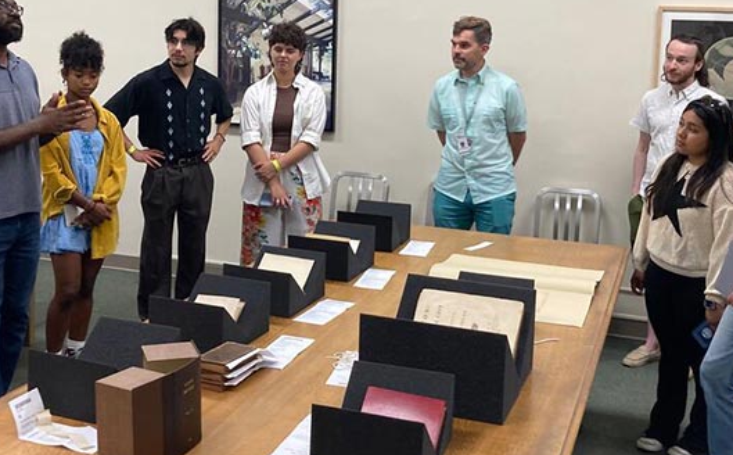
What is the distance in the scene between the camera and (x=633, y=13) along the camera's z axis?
197 inches

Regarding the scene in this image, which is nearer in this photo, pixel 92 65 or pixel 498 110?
pixel 92 65

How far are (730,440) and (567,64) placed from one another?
2.51 metres

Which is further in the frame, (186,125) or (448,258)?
(186,125)

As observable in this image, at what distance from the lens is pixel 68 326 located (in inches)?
165

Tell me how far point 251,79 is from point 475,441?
4.06m

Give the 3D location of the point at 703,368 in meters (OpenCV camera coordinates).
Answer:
(1.09, 0.45, 3.12)

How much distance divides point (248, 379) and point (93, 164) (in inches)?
79.5

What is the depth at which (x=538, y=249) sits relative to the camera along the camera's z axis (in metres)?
3.91

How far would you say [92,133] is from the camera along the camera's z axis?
4.05 metres

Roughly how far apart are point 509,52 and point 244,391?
3.44 m

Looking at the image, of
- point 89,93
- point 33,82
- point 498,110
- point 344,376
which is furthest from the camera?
point 498,110

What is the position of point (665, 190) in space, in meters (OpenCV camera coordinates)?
(1.03, -0.13, 3.33)

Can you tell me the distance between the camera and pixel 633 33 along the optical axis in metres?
5.01

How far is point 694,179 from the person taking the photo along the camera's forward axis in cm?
324

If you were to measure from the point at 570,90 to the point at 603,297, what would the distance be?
2.21 m

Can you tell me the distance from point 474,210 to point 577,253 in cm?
118

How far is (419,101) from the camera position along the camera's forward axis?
5474 millimetres

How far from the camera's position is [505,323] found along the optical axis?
233 cm

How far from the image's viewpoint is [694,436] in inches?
144

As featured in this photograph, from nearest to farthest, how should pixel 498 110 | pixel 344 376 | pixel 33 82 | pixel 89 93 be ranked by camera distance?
1. pixel 344 376
2. pixel 33 82
3. pixel 89 93
4. pixel 498 110

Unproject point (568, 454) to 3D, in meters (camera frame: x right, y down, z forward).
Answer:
(0.42, 0.47, 2.01)

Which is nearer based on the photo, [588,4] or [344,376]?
[344,376]
